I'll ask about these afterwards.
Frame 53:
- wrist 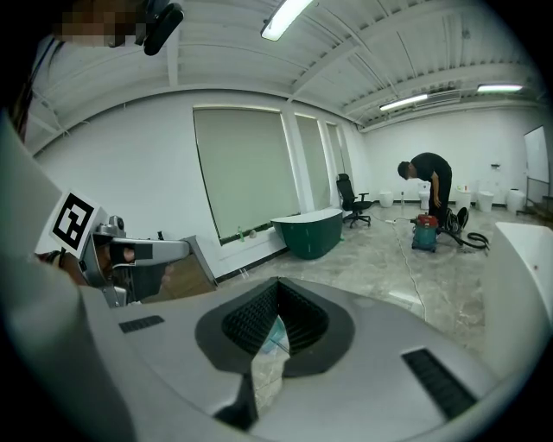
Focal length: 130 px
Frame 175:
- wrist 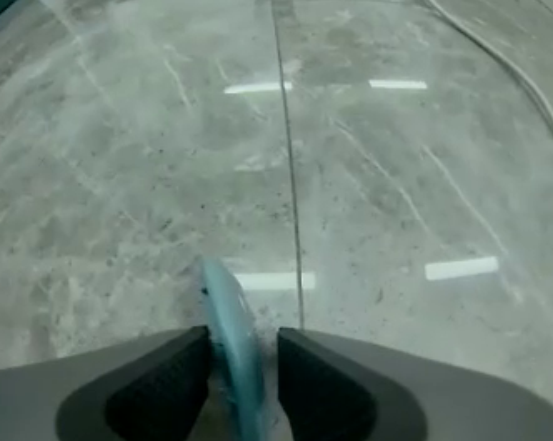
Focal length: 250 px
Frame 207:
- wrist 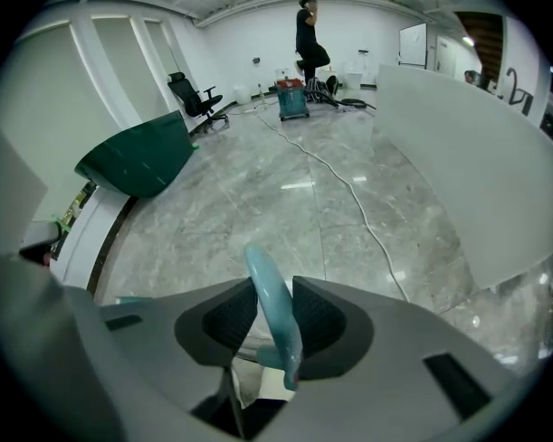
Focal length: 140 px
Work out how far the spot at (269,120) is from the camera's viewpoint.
about 1.49 m
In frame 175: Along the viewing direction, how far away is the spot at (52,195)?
about 0.14 m
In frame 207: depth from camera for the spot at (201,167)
about 1.12 m
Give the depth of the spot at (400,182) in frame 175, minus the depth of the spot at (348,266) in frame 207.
-0.30 m
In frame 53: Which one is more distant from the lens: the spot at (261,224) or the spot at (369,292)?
the spot at (261,224)
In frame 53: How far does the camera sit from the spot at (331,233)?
about 1.86 m
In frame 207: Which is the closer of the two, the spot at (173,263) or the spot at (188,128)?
the spot at (173,263)
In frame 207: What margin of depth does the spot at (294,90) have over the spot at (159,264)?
about 0.46 m
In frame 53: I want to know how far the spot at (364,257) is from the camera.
about 1.55 m
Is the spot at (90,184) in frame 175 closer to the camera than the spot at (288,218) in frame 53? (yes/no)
yes
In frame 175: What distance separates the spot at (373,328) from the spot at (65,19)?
about 0.64 m
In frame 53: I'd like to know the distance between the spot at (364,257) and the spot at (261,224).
about 1.64 m
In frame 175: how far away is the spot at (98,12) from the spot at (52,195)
about 0.38 m
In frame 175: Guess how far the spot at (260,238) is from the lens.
about 0.13 m
